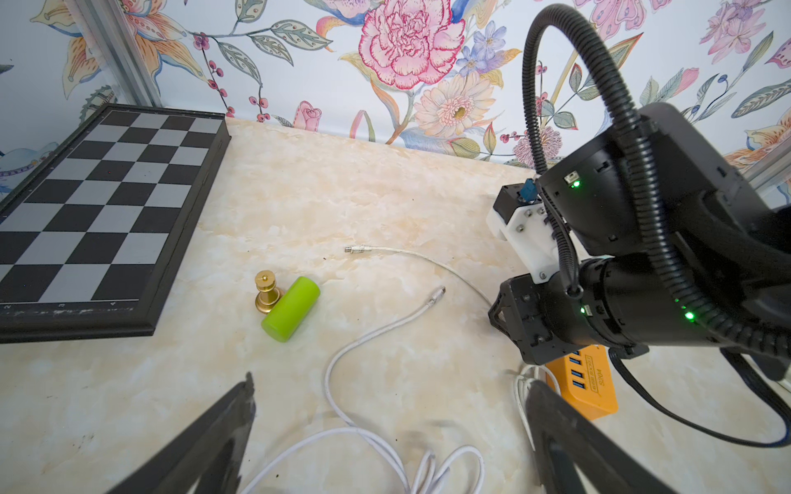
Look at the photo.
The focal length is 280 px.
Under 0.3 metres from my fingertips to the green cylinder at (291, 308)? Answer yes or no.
yes
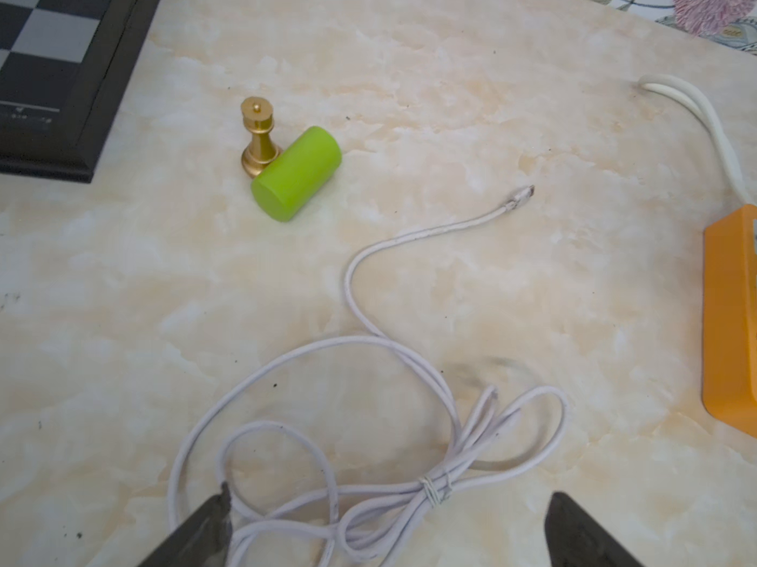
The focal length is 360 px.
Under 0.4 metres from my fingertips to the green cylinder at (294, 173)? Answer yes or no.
yes
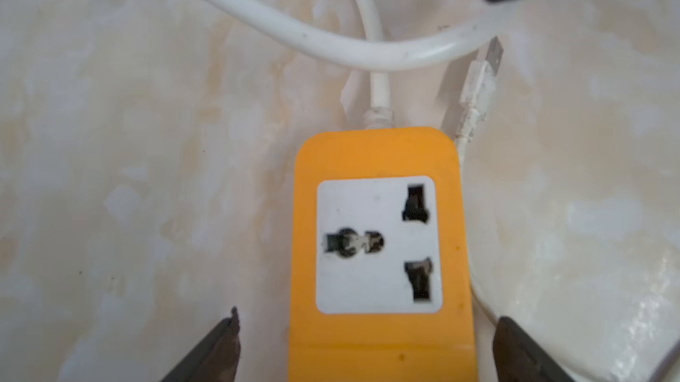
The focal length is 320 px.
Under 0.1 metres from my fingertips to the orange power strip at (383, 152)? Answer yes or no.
yes
